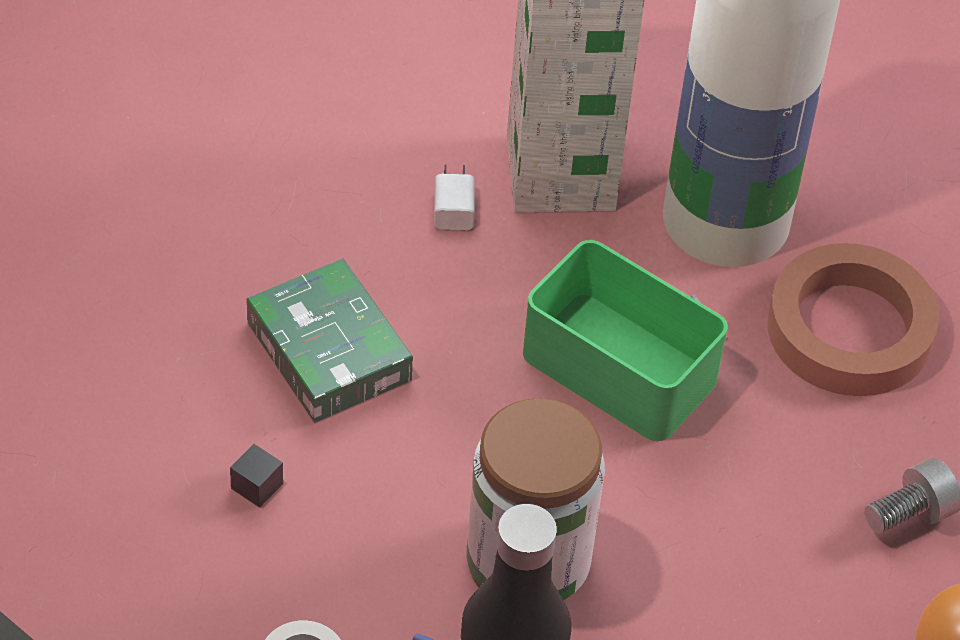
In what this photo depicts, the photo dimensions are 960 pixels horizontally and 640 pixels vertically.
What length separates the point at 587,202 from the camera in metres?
1.78

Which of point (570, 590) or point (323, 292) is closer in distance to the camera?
point (570, 590)

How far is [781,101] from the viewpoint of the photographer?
1.64 meters

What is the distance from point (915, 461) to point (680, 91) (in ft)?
1.14

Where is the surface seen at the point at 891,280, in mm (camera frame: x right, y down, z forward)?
(274, -26, 1740)

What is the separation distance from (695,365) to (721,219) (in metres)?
0.13

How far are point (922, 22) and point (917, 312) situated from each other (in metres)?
0.30

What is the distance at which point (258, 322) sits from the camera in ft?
5.55

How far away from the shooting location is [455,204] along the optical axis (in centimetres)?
176.1

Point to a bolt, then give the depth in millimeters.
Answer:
(917, 497), 1622 millimeters

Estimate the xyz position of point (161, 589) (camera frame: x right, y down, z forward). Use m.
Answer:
(-0.193, 0.164, 1.586)

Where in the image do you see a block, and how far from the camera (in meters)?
(256, 475), 1.613 meters

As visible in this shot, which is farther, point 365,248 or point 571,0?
point 365,248

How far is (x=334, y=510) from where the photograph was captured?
5.342 ft

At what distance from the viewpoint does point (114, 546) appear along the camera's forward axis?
1.60 m

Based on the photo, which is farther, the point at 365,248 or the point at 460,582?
the point at 365,248

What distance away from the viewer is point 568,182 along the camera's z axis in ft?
5.79

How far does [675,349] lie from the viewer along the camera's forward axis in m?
1.72

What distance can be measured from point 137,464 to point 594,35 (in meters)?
0.40
